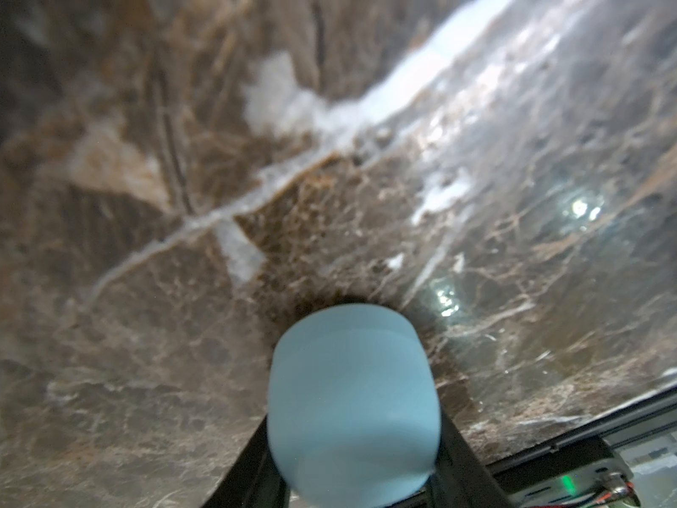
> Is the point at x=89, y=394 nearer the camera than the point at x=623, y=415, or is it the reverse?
When the point at x=89, y=394 and the point at x=623, y=415 are compared by distance to the camera, the closer is the point at x=89, y=394.
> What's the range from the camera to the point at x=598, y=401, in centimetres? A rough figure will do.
From the lens, the point at x=598, y=401 is about 12 cm away.
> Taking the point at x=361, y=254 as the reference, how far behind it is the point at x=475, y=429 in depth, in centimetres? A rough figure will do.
Relative to the camera, the point at x=475, y=429 is deeper than the point at x=361, y=254 by 6 cm.
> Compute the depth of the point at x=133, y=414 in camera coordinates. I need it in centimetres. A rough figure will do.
Seen from the camera, the point at x=133, y=414 lies at a depth of 9 cm.
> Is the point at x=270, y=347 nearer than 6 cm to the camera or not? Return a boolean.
False
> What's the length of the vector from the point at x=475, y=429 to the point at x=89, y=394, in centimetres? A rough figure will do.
The Euclidean distance from the point at x=475, y=429 to the point at x=89, y=394 measures 14 cm.
